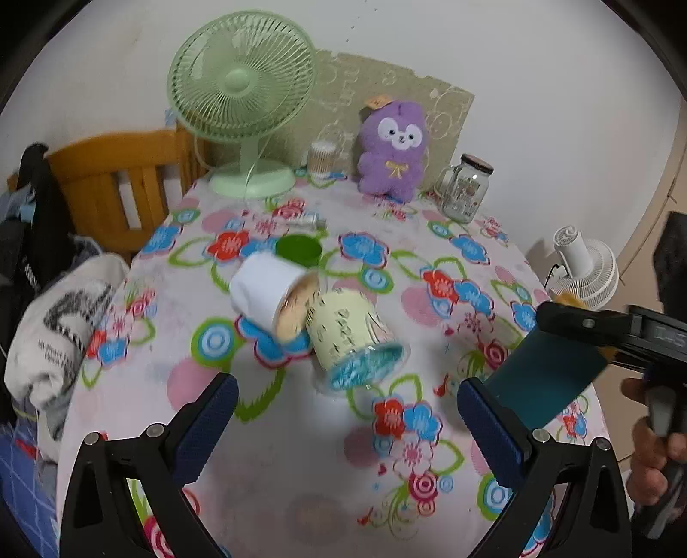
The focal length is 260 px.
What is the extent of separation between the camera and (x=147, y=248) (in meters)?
0.294

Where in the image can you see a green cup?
(299, 250)

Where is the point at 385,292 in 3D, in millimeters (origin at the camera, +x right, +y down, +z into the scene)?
(49, -8, 322)

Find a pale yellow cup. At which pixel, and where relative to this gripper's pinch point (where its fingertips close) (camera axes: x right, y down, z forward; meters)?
[352, 333], offset (0.005, -0.010, 0.058)

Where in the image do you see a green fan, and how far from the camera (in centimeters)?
(243, 107), 27.1 centimeters

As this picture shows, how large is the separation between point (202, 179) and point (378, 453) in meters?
0.553

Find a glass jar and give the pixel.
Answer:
[466,189]

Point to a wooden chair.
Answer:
[116, 180]

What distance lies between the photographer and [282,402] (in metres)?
0.210

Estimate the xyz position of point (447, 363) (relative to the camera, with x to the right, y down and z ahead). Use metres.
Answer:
(0.112, 0.071, 0.268)

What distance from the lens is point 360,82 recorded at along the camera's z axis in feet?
1.335

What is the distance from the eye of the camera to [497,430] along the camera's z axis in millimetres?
72

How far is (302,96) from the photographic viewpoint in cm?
29.7

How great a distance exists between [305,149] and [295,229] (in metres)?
0.269

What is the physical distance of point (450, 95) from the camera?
42.1 centimetres

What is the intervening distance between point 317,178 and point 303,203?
12.3cm

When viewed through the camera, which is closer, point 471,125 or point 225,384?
point 225,384

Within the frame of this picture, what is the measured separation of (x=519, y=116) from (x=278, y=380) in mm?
759

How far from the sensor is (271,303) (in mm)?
206

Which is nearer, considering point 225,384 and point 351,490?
point 225,384

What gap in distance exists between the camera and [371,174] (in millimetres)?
476

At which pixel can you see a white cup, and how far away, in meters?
[269, 292], 0.209 meters

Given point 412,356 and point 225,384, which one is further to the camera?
point 412,356
